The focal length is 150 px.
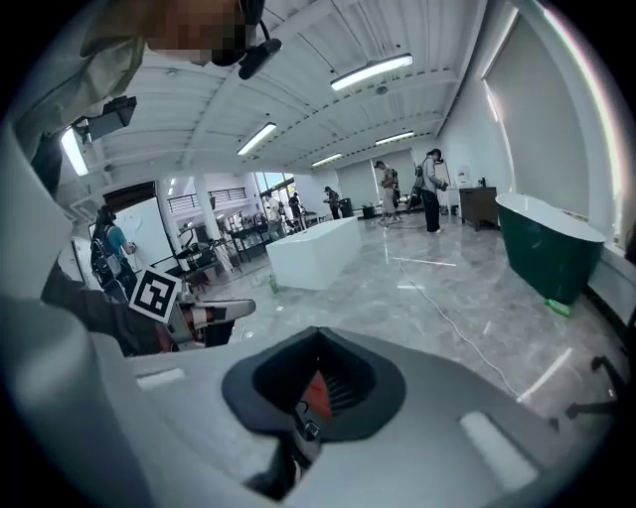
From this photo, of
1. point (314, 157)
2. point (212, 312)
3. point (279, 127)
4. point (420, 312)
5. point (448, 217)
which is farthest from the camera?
point (314, 157)

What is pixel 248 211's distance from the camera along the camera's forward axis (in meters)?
5.058

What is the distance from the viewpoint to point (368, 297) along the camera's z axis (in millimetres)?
1262

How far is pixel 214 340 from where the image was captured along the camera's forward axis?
0.651 feet

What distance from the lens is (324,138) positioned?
373.0 cm

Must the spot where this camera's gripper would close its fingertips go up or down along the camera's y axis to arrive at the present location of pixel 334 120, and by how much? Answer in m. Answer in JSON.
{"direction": "up", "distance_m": 3.186}

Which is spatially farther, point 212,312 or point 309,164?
point 309,164

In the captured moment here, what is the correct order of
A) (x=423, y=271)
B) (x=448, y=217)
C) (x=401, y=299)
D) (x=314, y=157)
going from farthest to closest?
(x=314, y=157) → (x=448, y=217) → (x=423, y=271) → (x=401, y=299)

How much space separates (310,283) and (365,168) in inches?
192.21

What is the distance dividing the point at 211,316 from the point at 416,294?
1.356 meters

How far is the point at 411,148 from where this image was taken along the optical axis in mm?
4320

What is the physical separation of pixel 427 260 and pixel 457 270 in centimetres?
39.4

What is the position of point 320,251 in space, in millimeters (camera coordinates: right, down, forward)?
(7, -4, 1511)

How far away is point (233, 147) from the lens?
286.1cm

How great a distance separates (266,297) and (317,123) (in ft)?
12.452

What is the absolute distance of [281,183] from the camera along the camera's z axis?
4810mm

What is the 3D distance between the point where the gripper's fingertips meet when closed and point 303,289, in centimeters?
163.0

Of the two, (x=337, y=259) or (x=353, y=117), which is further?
(x=353, y=117)

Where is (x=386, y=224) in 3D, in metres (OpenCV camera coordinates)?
(1.855, -0.763, 3.955)

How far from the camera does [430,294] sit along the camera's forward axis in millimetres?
1036

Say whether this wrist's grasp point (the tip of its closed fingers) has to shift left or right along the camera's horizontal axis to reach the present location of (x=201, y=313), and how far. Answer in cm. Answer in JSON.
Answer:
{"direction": "left", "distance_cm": 17.4}

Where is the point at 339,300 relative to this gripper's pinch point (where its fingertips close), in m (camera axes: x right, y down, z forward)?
(0.186, 0.391, 1.221)

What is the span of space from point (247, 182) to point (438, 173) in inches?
268.96

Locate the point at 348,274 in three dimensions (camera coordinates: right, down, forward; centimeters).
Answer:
(34.4, 27.2, 177.3)

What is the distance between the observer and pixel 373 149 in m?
4.700

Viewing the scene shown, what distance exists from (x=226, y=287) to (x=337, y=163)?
5.316 m

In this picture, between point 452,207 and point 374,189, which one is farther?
point 374,189
